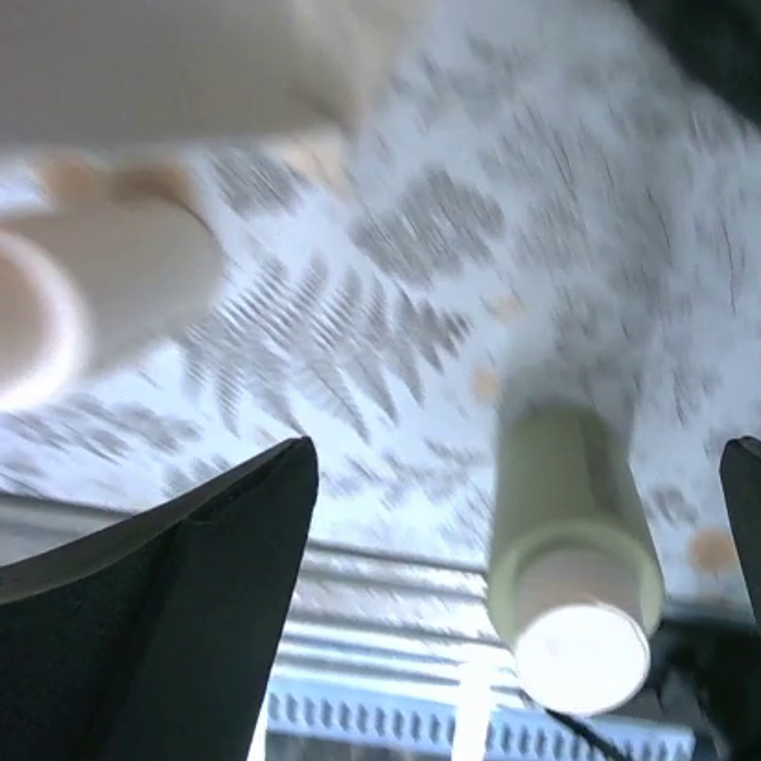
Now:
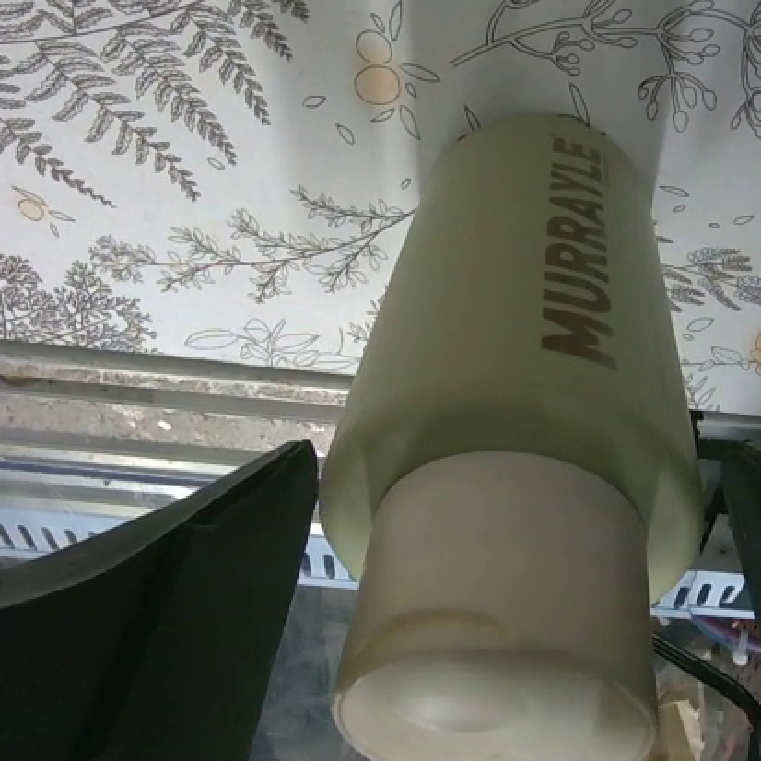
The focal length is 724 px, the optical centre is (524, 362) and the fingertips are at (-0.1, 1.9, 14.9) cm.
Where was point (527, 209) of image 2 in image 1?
[575, 445]
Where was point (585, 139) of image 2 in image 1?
[595, 419]
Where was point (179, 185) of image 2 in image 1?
[357, 431]
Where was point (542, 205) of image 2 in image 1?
[581, 445]
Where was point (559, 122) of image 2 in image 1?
[580, 412]
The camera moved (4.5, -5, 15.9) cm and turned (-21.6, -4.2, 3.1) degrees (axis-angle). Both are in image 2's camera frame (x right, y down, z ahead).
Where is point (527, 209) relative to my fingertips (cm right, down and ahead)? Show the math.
Match in image 1: (575, 445)
Lens distortion: small
With the camera's turn undone = (575, 445) rotated by (21.6, 4.2, -3.1) degrees = (629, 162)
Parallax in x = 629 - 527 = 102 px
Pixels from centre = 629 - 524 = 105 px
Depth = (focal length × move right - pixels from centre × move ahead) / parallax = (724 × 4.5 - 105 × 15.9) / 102 = (3258 - 1669.5) / 102 = 1588.5 / 102 = 15.6 cm
Right of the camera = (x - centre x) × depth / focal length = (527 - 524) × 15.6 / 724 = 0.1 cm
Down from the camera = (y - centre y) × depth / focal length = (209 - 362) × 15.6 / 724 = -3.3 cm
Offset = (right, down, depth) - fingertips = (0.1, -3.3, 15.6) - (-0.1, 1.9, 14.9) = (0.2, -5.2, 0.7) cm
Would closing now pinch that exact spot? no
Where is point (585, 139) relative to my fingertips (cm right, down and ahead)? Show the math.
Match in image 1: (595, 419)
Lens distortion: small
With the camera's turn undone = (595, 419) rotated by (21.6, 4.2, -3.1) degrees = (649, 133)
Parallax in x = 649 - 585 = 64 px
Pixels from centre = 649 - 524 = 125 px
Depth = (focal length × move right - pixels from centre × move ahead) / parallax = (724 × 4.5 - 125 × 15.9) / 64 = (3258 - 1987.5) / 64 = 1270.5 / 64 = 19.9 cm
Right of the camera = (x - centre x) × depth / focal length = (585 - 524) × 19.9 / 724 = 1.7 cm
Down from the camera = (y - centre y) × depth / focal length = (139 - 362) × 19.9 / 724 = -6.1 cm
Offset = (right, down, depth) - fingertips = (1.7, -6.1, 19.9) - (-0.1, 1.9, 14.9) = (1.8, -8.0, 5.0) cm
Would closing now pinch that exact spot? no
